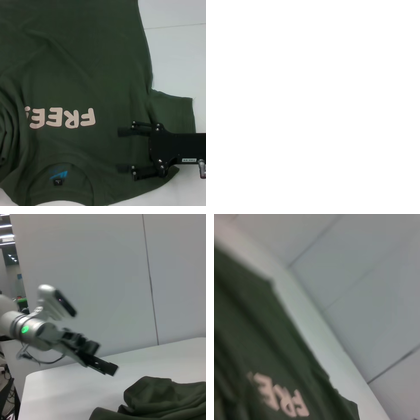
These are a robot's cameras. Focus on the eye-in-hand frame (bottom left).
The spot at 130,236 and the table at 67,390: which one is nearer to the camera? The table at 67,390
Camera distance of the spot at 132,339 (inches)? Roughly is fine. Approximately 36 in
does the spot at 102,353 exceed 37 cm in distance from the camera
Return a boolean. True
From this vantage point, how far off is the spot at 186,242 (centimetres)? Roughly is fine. Approximately 89 cm
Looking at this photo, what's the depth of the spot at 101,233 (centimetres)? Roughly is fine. Approximately 83 cm
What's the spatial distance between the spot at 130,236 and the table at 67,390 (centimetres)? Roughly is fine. Approximately 52 cm
